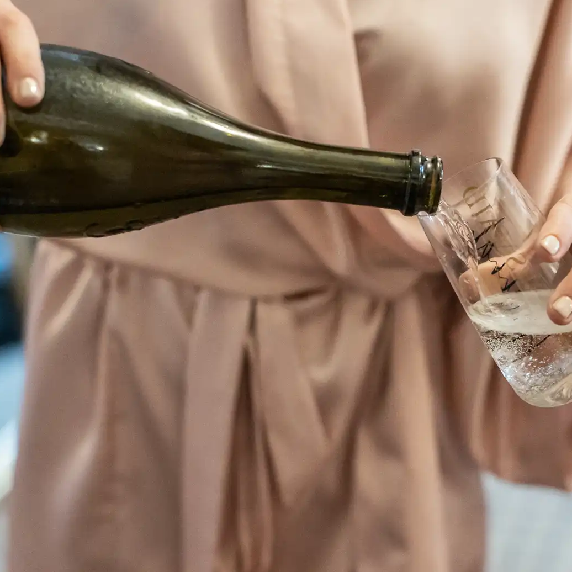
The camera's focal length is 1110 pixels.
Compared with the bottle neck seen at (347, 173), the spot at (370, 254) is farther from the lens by 3.3 in.
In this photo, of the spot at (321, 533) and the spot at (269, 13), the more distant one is the spot at (321, 533).
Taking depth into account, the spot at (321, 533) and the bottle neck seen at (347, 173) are 9.1 in apart.
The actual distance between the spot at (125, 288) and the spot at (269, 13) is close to 6.4 in.
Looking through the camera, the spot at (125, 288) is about 23.0 in away.
